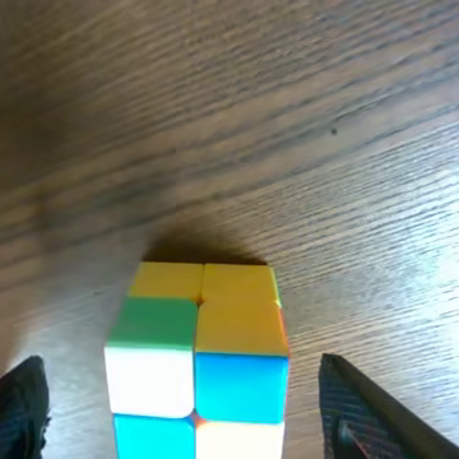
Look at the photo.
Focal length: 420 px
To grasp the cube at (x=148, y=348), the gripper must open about 0.023 meters.
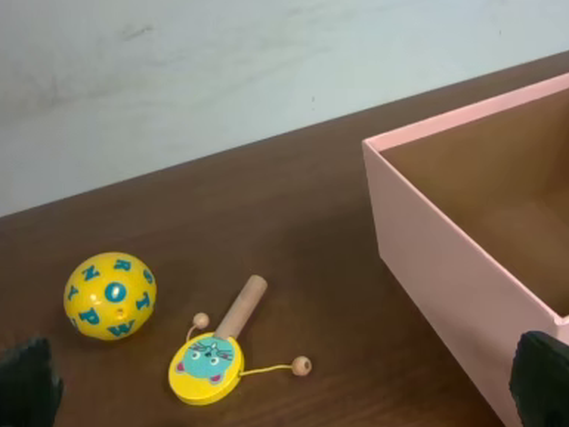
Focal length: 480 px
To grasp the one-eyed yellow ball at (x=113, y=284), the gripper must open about 0.062 meters.
